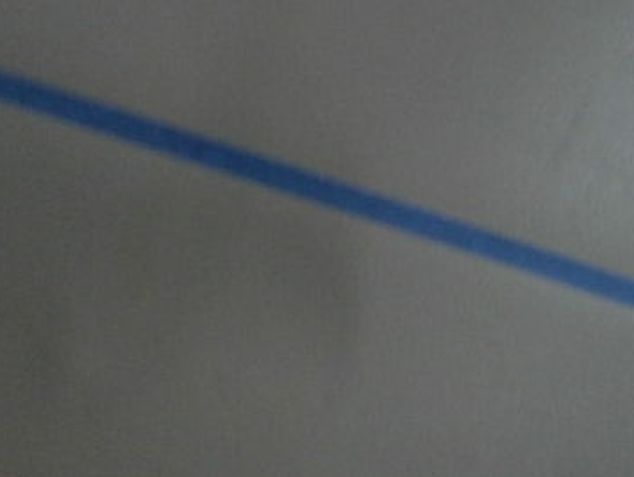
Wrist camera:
Operator: What's the depth to the spot at (286, 442)? Reply in plain English.
Robot: The spot at (286, 442) appears at a camera distance of 10.3 in.
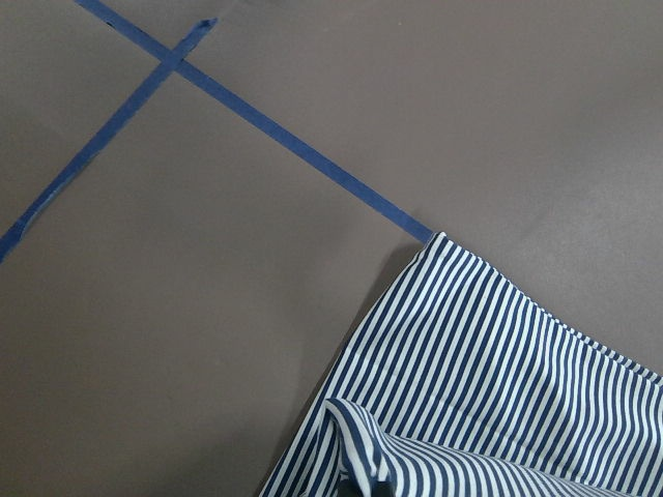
Operator: What's the depth to the spot at (455, 251)? Reply in plain English.
Robot: The spot at (455, 251) appears at a camera distance of 12.1 in.
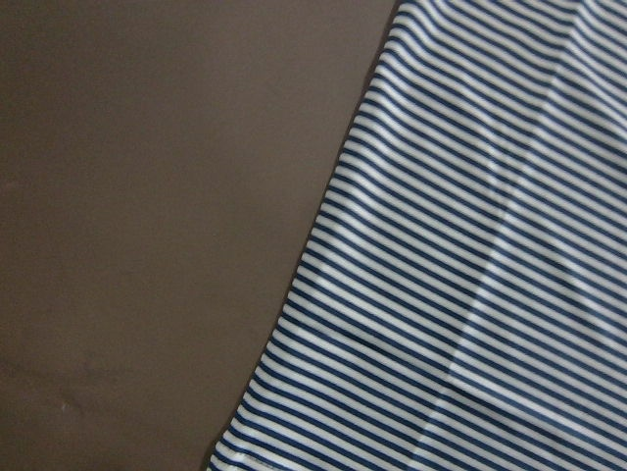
Operator: What's the depth to the spot at (52, 386)? Reply in plain English.
Robot: The spot at (52, 386) appears at a camera distance of 8.0 in.
